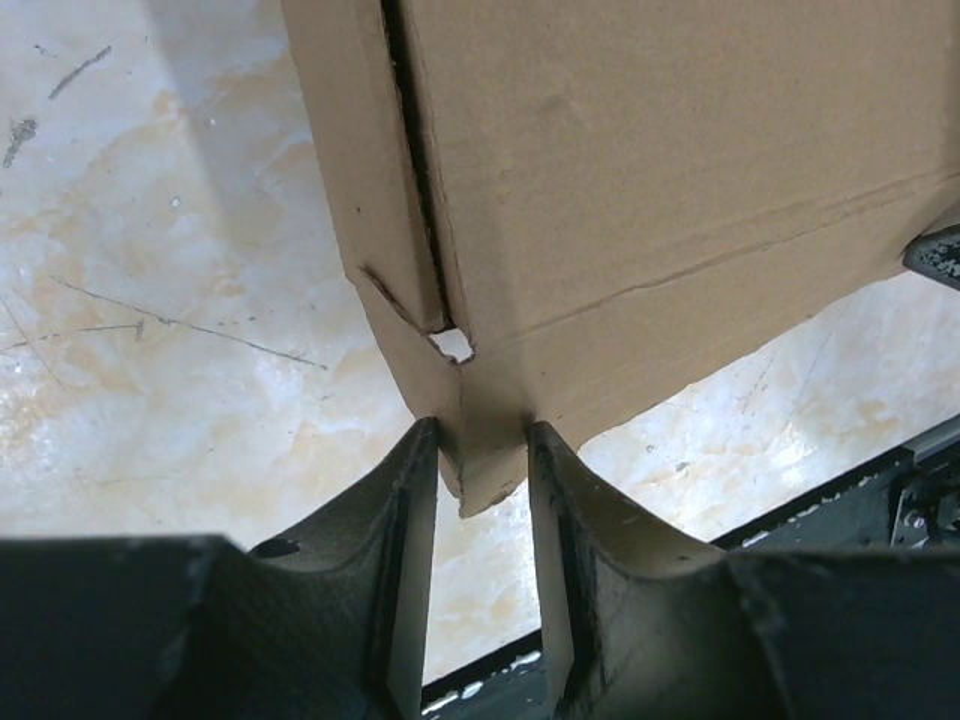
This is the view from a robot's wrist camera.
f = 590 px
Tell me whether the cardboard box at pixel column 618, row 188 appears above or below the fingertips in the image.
above
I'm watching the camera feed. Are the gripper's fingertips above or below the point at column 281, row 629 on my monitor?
above
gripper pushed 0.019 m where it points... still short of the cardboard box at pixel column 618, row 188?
yes
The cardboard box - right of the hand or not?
yes
